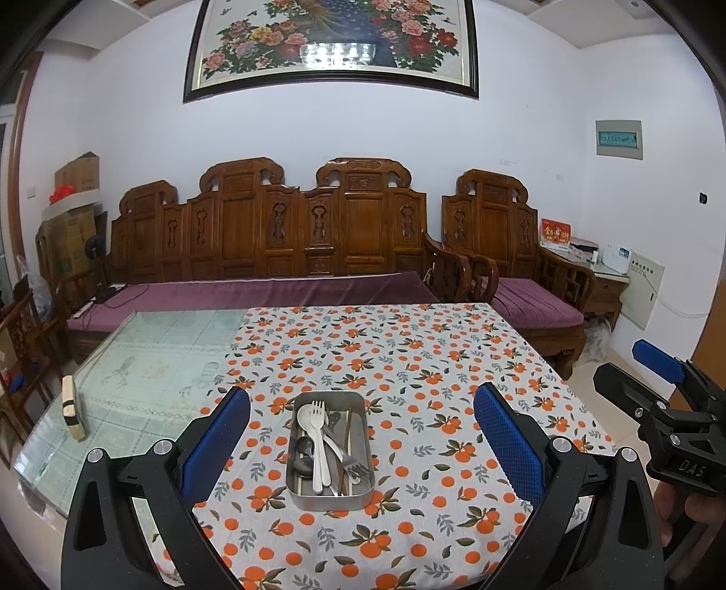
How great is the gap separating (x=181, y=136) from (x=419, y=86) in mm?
1462

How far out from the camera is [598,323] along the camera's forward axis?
1.375 meters

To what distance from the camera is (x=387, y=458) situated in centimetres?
41.2

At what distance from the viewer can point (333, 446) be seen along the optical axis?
403 millimetres

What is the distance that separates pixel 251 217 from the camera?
1.412m

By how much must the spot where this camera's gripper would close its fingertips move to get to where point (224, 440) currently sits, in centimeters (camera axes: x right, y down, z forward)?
(-5.1, 1.4, -4.5)

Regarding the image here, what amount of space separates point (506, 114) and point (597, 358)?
1728 mm

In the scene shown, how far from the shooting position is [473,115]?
130.1 cm

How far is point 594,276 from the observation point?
104.6cm

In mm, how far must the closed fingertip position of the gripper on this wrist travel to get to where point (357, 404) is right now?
381

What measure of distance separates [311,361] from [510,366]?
497 mm

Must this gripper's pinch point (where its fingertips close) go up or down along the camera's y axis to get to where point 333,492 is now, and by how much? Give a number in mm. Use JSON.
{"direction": "down", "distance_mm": 236}

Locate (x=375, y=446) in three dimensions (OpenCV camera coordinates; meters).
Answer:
(0.022, 0.234, 0.435)

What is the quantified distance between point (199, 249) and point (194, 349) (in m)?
1.009

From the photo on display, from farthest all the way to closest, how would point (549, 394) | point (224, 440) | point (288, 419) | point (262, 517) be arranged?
1. point (549, 394)
2. point (288, 419)
3. point (262, 517)
4. point (224, 440)

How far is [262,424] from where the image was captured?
1.520 feet

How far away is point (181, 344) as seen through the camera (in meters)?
0.677

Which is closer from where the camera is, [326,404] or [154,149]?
[326,404]

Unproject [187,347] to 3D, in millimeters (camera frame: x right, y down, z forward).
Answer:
(-488, 109, 665)

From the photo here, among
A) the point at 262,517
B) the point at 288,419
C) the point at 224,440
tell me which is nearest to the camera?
the point at 224,440

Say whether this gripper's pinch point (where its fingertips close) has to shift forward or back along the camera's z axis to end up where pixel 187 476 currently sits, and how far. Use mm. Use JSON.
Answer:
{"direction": "back", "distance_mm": 72}

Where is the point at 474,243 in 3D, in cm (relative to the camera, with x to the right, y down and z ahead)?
(67.3, -38.9, 154.9)

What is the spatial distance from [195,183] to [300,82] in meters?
0.854

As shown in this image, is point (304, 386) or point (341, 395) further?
point (304, 386)

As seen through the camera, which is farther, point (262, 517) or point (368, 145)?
point (368, 145)

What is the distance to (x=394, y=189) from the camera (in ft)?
4.744

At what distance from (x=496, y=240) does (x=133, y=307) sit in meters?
2.109
